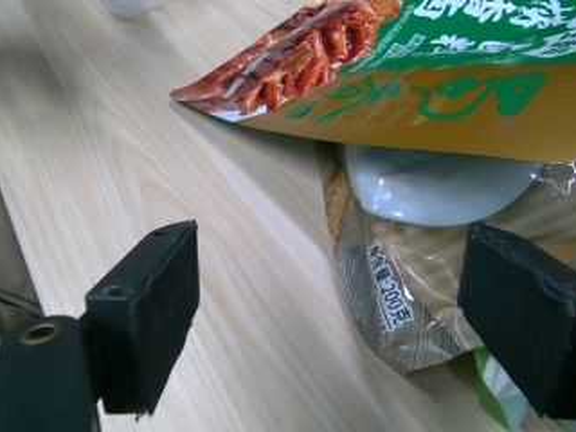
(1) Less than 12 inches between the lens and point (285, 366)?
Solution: yes
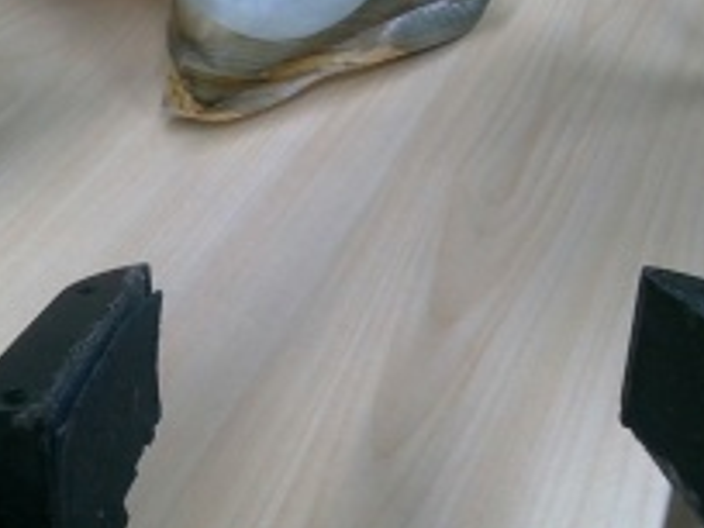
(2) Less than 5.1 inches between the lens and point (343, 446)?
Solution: no
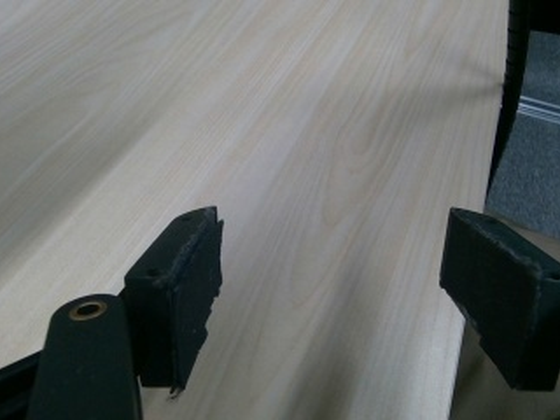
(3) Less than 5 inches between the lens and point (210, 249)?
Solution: yes
